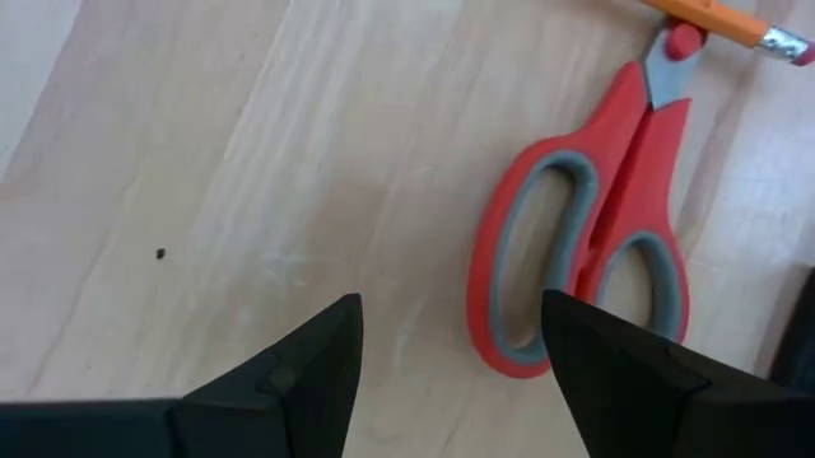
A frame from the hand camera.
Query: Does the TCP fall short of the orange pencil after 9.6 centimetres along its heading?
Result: nope
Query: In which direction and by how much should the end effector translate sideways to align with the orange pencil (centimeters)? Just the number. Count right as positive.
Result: +10.6
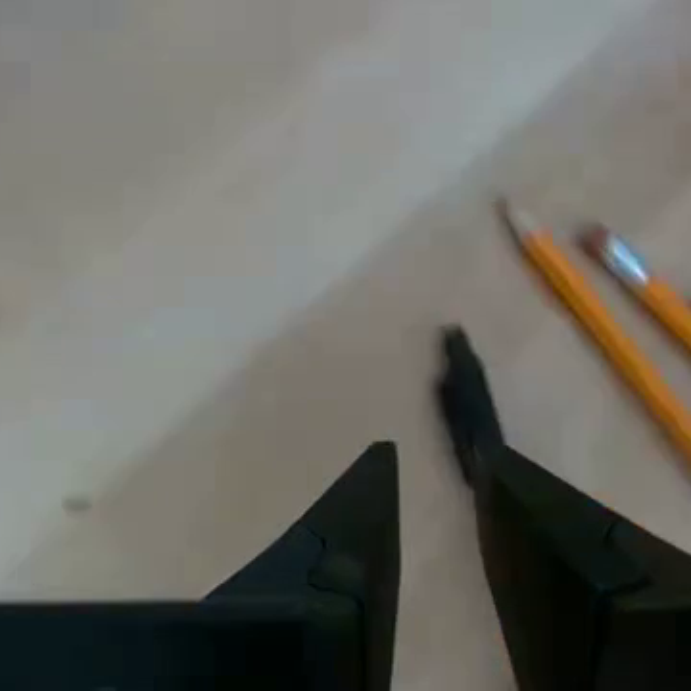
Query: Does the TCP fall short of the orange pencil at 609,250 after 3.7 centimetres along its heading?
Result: yep
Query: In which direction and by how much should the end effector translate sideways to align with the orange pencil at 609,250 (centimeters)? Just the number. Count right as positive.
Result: +5.7
